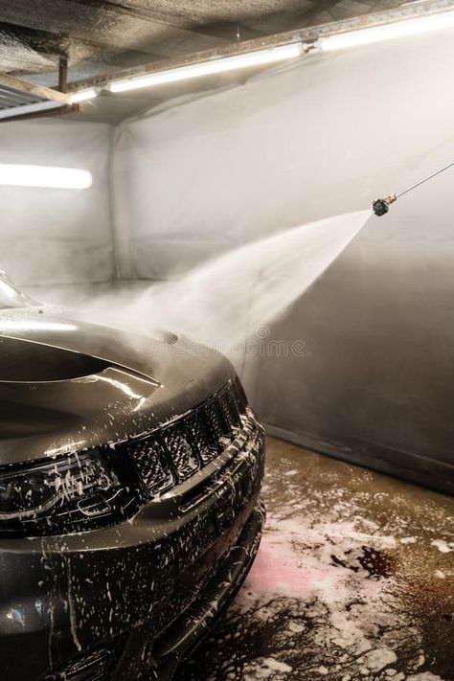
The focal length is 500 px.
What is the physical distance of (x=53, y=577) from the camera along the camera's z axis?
1.55 meters

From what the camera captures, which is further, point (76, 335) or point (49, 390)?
point (76, 335)

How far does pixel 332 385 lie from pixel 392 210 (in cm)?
175

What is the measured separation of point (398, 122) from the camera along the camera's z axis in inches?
162

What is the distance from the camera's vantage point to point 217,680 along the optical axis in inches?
93.6

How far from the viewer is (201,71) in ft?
12.8

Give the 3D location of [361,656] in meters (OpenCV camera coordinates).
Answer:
(0.68, 1.60, 2.54)

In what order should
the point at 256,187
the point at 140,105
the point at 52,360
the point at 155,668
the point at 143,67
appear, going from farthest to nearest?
the point at 140,105, the point at 256,187, the point at 143,67, the point at 52,360, the point at 155,668

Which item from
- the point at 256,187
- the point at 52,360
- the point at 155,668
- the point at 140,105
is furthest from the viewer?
the point at 140,105

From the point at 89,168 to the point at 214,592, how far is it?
673cm

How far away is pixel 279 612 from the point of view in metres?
2.84

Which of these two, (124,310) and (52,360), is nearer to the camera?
(52,360)

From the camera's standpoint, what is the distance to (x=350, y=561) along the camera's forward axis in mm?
3338

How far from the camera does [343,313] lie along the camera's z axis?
4805mm

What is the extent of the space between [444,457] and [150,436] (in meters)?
3.16

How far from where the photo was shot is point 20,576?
1.52 meters

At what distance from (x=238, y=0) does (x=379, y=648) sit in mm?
4533

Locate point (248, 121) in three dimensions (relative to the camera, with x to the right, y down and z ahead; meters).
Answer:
(0.23, -2.33, 5.33)

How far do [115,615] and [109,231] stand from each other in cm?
683

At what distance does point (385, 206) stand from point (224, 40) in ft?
8.44

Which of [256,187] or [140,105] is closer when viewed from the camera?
[256,187]

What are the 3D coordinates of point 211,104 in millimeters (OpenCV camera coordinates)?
(-182, -2710, 5762)

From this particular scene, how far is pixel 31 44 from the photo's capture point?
15.6ft
